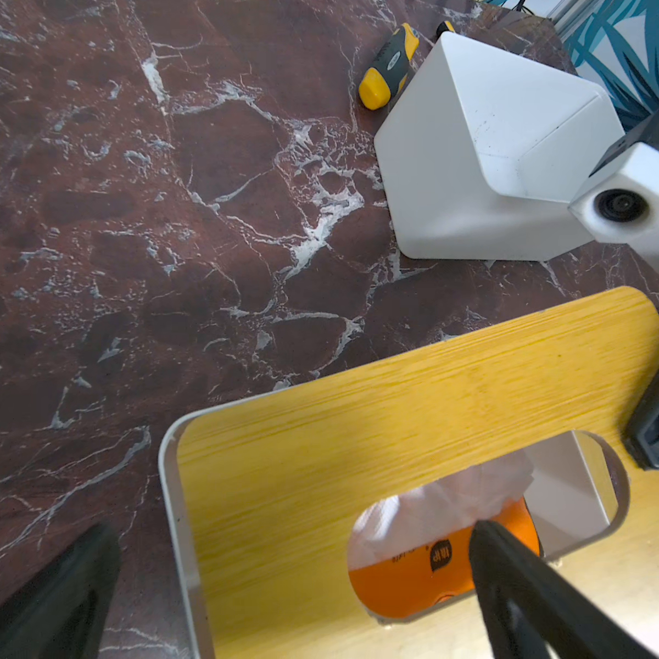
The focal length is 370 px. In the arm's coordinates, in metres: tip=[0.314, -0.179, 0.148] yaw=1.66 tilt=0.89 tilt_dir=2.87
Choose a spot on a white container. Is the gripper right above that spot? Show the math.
White container: pixel (497, 131)
Going straight down, the gripper lands at: (255, 522)
Error right in the picture ≈ 0.264 m
Error up in the picture ≈ 0.319 m
Picture right, in the arm's axes = (cos(yaw), sin(yaw)) = (cos(1.66), sin(1.66)) = (-0.089, 0.996)
Picture up, in the arm's axes = (-sin(yaw), cos(yaw)) = (-0.996, -0.089)
Move = error right × picture right + error up × picture up = 0.264 × (-0.089, 0.996) + 0.319 × (-0.996, -0.089) = (-0.341, 0.235) m
New position = tip + move = (0.314, -0.179) + (-0.341, 0.235) = (-0.027, 0.056) m
Distance to move = √((-0.341)² + 0.235²) = 0.414 m
Lined up (within 0.02 m)? 0.414 ≥ 0.02, so no
